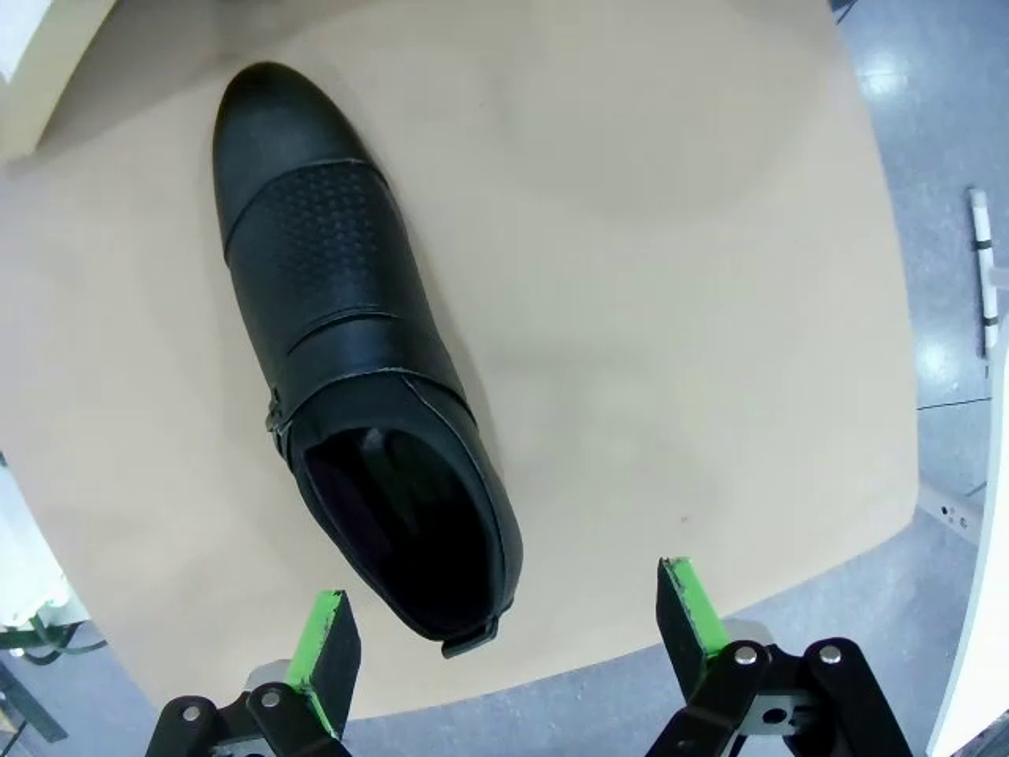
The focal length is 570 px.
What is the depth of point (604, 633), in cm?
33.4
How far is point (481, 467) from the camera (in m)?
0.22
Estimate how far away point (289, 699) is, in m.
0.09
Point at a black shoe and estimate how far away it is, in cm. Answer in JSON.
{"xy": [372, 426], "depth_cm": 18.6}
